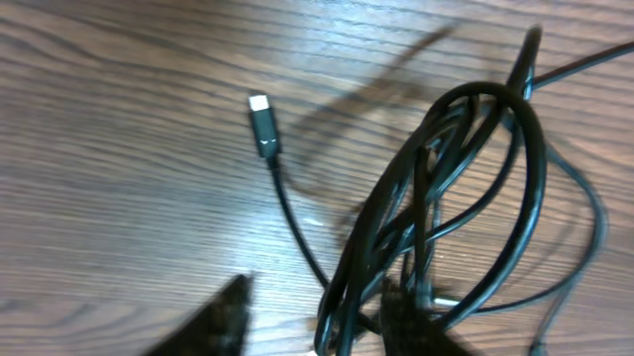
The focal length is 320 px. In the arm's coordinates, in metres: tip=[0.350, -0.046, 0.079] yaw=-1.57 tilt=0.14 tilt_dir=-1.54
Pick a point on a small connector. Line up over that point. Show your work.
Small connector: pixel (263, 118)
Spot straight below the gripper: (293, 169)
Error right in the image ≈ -0.014 m
Error up in the image ≈ 0.029 m
Image right, in the arm's axes = (cos(yaw), sin(yaw)) = (cos(-1.57), sin(-1.57)) = (0.001, -1.000)
Image up, in the arm's axes = (-sin(yaw), cos(yaw)) = (1.000, 0.001)
Move = error right × image right + error up × image up = -0.014 × (0.001, -1.000) + 0.029 × (1.000, 0.001) = (0.029, 0.014) m
New position = tip + move = (0.350, -0.046) + (0.029, 0.014) = (0.379, -0.032) m
Length of the move = √(0.029² + 0.014²) = 0.032 m
Lined up to begin with (within 0.02 m)? 0.032 ≥ 0.02, so no
